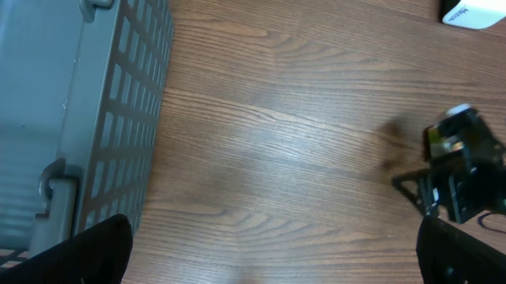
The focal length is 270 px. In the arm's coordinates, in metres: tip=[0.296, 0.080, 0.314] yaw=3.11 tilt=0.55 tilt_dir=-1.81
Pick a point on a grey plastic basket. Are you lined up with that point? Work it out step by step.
Grey plastic basket: pixel (85, 51)
Going straight down, the gripper lands at: (242, 172)
Gap right in the picture ≈ -0.108 m
Gap up in the picture ≈ 0.091 m
Picture right, in the arm's axes = (cos(yaw), sin(yaw)) = (cos(3.11), sin(3.11)) = (-1.000, 0.032)
Picture up, in the arm's axes = (-sin(yaw), cos(yaw)) = (-0.032, -1.000)
Move = gap right · picture right + gap up · picture up = -0.108 · (-1.000, 0.032) + 0.091 · (-0.032, -1.000) = (0.105, -0.094) m
Target = tip + move = (0.296, 0.080) + (0.105, -0.094) = (0.401, -0.014) m
Length of the move = √(0.105² + (-0.094)²) = 0.141 m
Lined up (within 0.02 m)? 0.141 ≥ 0.02, so no
